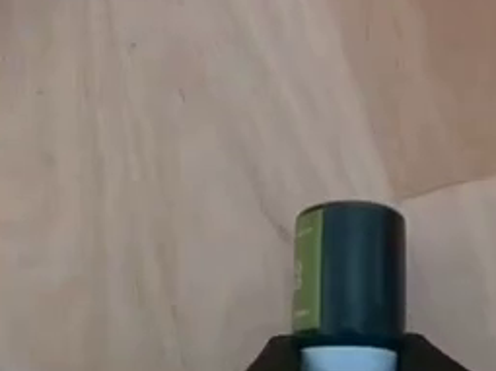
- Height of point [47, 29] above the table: 0.0 centimetres.
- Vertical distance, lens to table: 11.1 centimetres.
